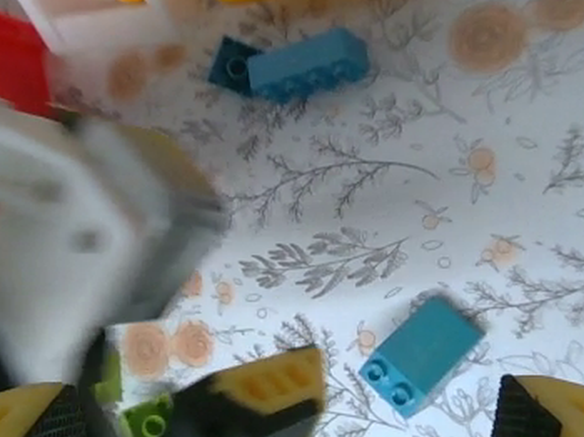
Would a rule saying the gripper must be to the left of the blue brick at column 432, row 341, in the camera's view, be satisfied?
Yes
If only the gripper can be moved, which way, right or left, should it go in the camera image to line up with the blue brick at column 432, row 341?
Right
